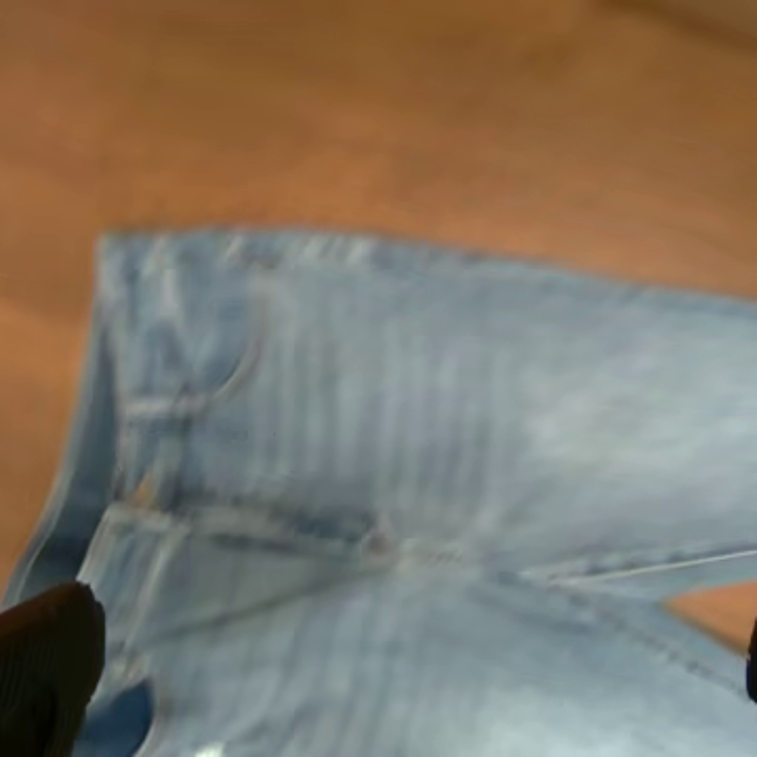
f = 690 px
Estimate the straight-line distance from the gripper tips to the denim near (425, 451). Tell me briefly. From the end effector fingertips to the denim near (425, 451) it is 381 millimetres.
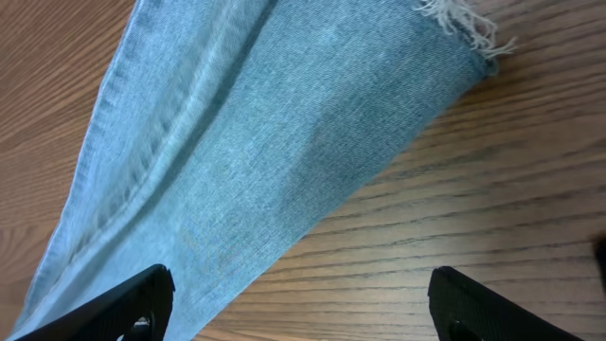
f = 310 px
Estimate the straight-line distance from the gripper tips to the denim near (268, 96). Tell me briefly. From the end effector fingertips to the denim near (268, 96) it is 105 millimetres.
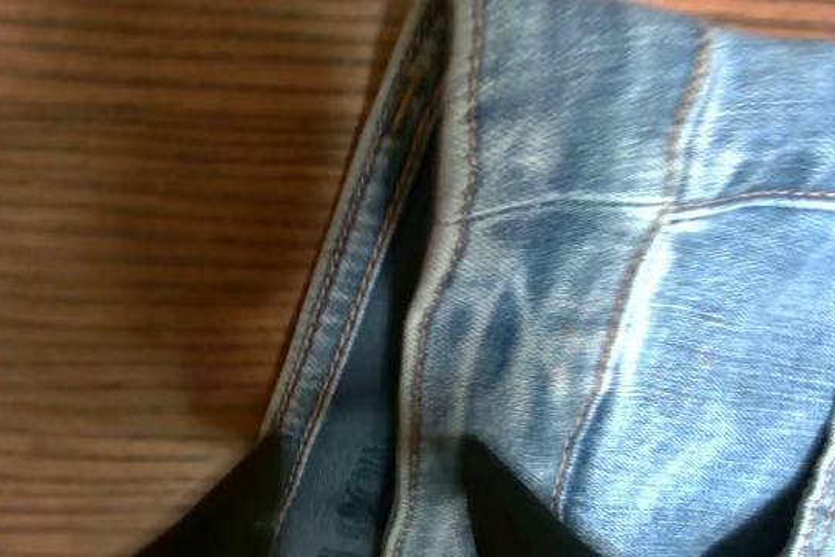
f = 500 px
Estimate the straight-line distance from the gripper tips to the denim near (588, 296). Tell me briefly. From the end effector fingertips to the denim near (588, 296) it is 50 millimetres.
